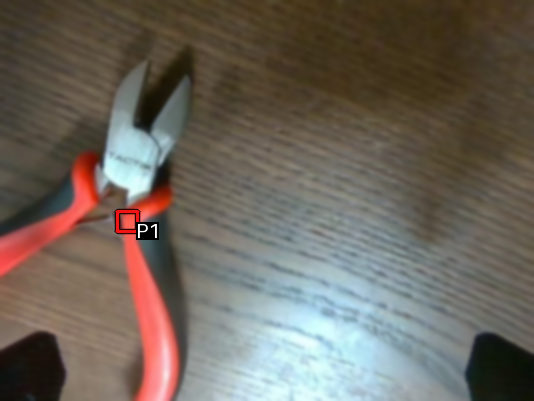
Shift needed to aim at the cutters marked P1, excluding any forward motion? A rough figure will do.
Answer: 3 cm left and 2 cm up
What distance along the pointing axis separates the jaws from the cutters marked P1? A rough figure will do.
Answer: 2 cm
